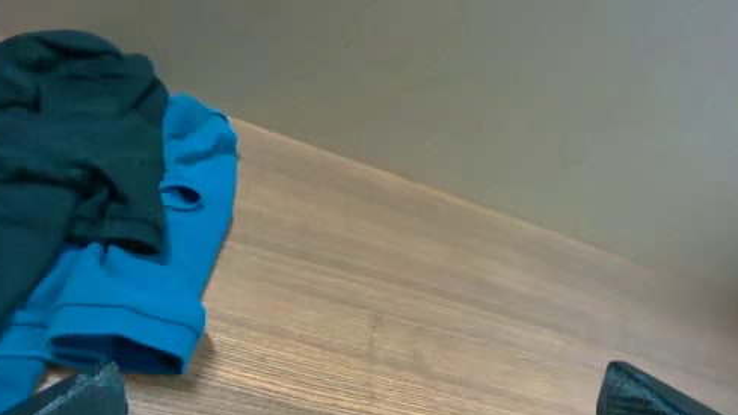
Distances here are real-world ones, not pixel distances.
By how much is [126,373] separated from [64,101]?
10.44 inches

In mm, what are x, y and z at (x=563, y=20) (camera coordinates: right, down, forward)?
(213, -204, 535)

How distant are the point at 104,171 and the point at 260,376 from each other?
0.181 metres

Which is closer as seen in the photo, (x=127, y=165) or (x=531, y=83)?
(x=127, y=165)

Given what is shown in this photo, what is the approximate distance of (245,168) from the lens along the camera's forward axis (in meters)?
0.505

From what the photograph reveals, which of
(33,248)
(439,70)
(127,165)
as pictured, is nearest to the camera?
(33,248)

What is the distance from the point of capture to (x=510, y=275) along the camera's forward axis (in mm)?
529

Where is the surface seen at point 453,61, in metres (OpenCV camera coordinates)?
(0.096, -0.167, 0.561)

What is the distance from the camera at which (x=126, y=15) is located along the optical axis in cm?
53.7

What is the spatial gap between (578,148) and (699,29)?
17.7cm

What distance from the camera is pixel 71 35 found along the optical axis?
18.93 inches

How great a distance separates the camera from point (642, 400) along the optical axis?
0.081 meters

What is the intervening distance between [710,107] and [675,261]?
23.8cm

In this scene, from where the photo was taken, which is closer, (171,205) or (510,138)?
(171,205)

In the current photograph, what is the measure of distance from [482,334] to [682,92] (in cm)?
39.8

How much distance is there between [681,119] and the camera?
1.951 feet

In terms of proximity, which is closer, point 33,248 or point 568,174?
point 33,248

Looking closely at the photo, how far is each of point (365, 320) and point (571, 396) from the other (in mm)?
182

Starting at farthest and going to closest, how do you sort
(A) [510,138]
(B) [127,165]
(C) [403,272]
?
(A) [510,138] → (C) [403,272] → (B) [127,165]

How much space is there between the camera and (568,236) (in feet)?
2.259

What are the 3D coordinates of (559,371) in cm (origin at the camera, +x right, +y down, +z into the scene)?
(16.4, 14.2, 42.0)

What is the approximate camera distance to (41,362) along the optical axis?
243 mm

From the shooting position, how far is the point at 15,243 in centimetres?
28.0
